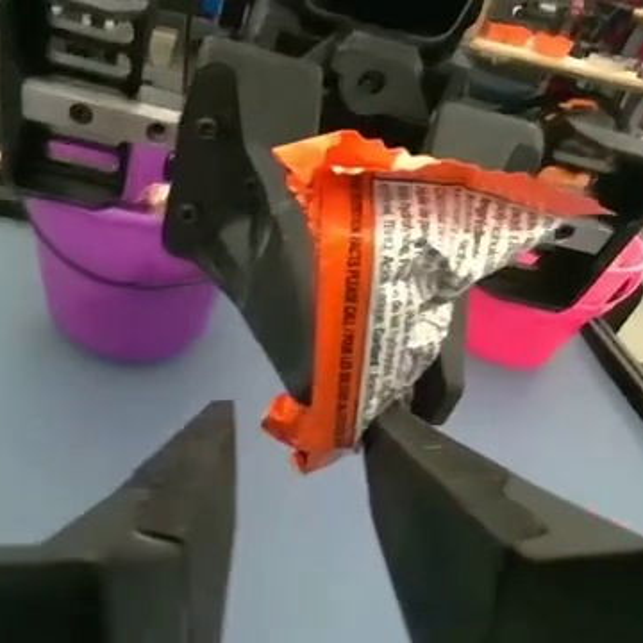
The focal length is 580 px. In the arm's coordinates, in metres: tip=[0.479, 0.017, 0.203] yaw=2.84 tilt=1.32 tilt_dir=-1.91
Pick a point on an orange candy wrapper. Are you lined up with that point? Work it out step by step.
Orange candy wrapper: at (422, 220)
Spot straight below the gripper: (299, 422)
Offset right in the image ~ 0.012 m
Offset up in the image ~ 0.009 m
Image right, in the arm's axes = (cos(yaw), sin(yaw)) = (cos(2.84), sin(2.84)) = (-0.955, 0.297)
Image up, in the arm's axes = (-sin(yaw), cos(yaw)) = (-0.297, -0.955)
Move = offset right * image right + offset up * image up = 0.012 * (-0.955, 0.297) + 0.009 * (-0.297, -0.955) = (-0.014, -0.005) m
Target = tip + move = (0.479, 0.017) + (-0.014, -0.005) = (0.465, 0.012) m
Distance to move = sqrt((-0.014)**2 + (-0.005)**2) = 0.015 m
Lined up (within 0.02 m)? 0.015 < 0.02, so yes
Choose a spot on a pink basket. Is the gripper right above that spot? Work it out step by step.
Pink basket: at (517, 333)
Spot straight below the gripper: (299, 422)
Offset right in the image ~ 0.242 m
Offset up in the image ~ 0.304 m
Image right, in the arm's axes = (cos(yaw), sin(yaw)) = (cos(2.84), sin(2.84)) = (-0.955, 0.297)
Image up, in the arm's axes = (-sin(yaw), cos(yaw)) = (-0.297, -0.955)
Move = offset right * image right + offset up * image up = 0.242 * (-0.955, 0.297) + 0.304 * (-0.297, -0.955) = (-0.321, -0.218) m
Target = tip + move = (0.479, 0.017) + (-0.321, -0.218) = (0.158, -0.201) m
Distance to move = sqrt((-0.321)**2 + (-0.218)**2) = 0.388 m
Lined up (within 0.02 m)? 0.388 >= 0.02, so no
